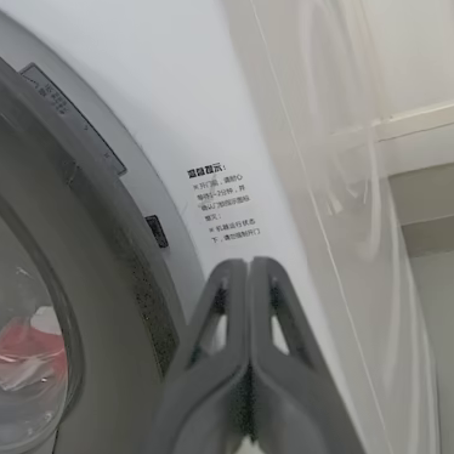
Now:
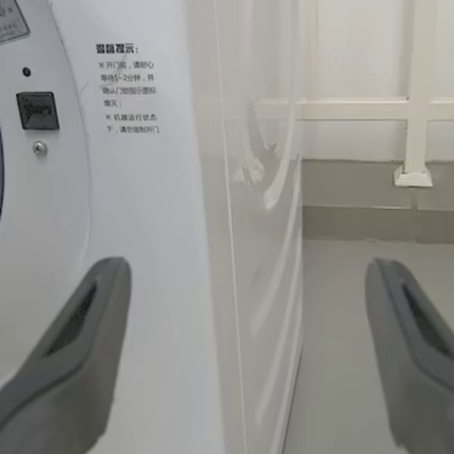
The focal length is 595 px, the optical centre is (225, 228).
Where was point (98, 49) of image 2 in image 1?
[190, 174]
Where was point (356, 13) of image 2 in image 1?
[409, 24]
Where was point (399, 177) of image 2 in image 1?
out of view
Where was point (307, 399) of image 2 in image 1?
out of view
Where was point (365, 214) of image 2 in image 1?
out of view
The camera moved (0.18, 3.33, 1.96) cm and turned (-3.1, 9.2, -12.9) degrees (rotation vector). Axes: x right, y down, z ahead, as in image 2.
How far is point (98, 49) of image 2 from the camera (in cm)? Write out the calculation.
Same point in image 1: (190, 174)
Lens distortion: small
Corrected for the turn = (190, 174) rotated by (3.1, -9.2, 12.9) degrees = (110, 122)
Shift in y = 122 - 49 = 73 px
Pixels from centre = 122 - 228 = -106 px
Depth = (focal length · move down - pixels from centre · move ahead) / shift = (595 · 3.33 - (-106) · 1.96) / 73 = (1981.35 - (-207.76)) / 73 = 2189.11 / 73 = 30.0 cm
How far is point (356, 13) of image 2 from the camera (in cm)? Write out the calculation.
Same point in image 1: (409, 24)
Lens distortion: small
Corrected for the turn = (409, 24) rotated by (3.1, -9.2, 12.9) degrees = (354, 32)
Shift in y = 32 - 13 = 19 px
Pixels from centre = 32 - 228 = -196 px
Depth = (focal length · move down - pixels from centre · move ahead) / shift = (595 · 3.33 - (-196) · 1.96) / 19 = (1981.35 - (-384.16)) / 19 = 2365.51 / 19 = 124.5 cm
